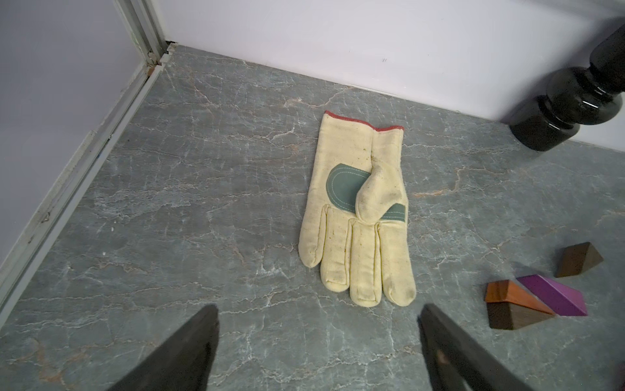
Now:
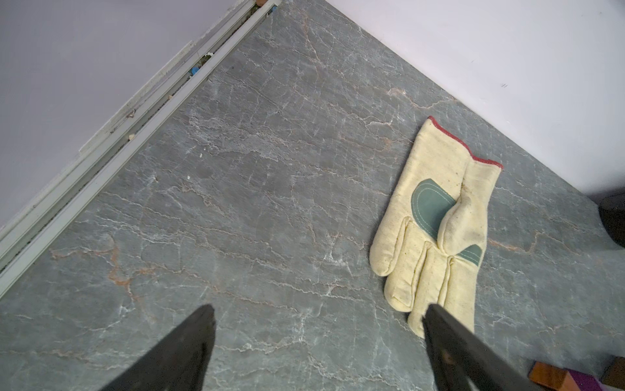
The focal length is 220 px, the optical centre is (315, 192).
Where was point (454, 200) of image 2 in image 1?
[368, 173]
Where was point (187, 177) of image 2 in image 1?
[103, 253]
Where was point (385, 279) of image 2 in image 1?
[319, 268]
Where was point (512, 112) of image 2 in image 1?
[401, 78]
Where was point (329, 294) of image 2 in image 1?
[269, 304]
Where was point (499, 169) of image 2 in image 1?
[400, 130]
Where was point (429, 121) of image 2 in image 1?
[326, 115]
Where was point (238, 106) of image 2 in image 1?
[140, 171]
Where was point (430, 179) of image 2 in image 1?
[340, 164]
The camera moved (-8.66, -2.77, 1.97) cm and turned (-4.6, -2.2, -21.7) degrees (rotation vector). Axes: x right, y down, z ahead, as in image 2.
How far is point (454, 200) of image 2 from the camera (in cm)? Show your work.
Match in image 1: (368, 173)
Lens distortion: small
With the camera's turn undone = (368, 173) rotated by (4.6, 2.2, 21.7) degrees = (384, 178)
Shift in x = 384 - 454 = -70 px
Pixels from centre = 384 - 315 = 69 px
Depth = (focal length · move right - pixels from centre · move ahead) / shift = (220 · (-8.66) - 69 · 1.97) / (-70) = (-1905.2 - 135.93) / (-70) = -2041.13 / (-70) = 29.2 cm
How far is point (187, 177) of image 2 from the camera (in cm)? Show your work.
Match in image 1: (103, 253)
Lens distortion: small
With the camera's turn undone = (103, 253) rotated by (4.6, 2.2, 21.7) degrees = (116, 156)
Shift in x = 116 - 187 = -71 px
Pixels from centre = 116 - 315 = -199 px
Depth = (focal length · move right - pixels from centre · move ahead) / shift = (220 · (-8.66) - (-199) · 1.97) / (-71) = (-1905.2 - (-392.03)) / (-71) = -1513.17 / (-71) = 21.3 cm
